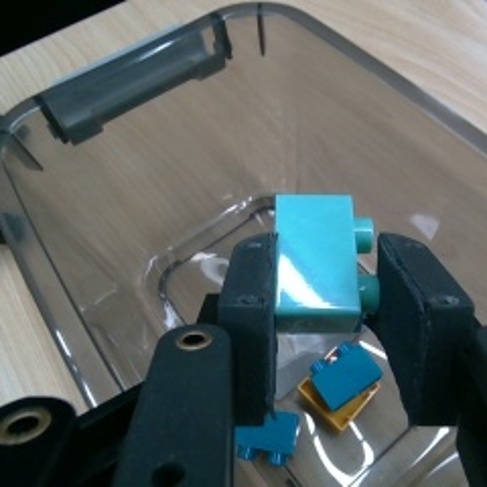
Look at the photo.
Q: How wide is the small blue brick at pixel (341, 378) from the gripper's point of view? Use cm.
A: 1.9 cm
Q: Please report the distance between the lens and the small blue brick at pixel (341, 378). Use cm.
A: 21.9 cm
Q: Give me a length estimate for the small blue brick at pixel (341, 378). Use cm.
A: 3.1 cm
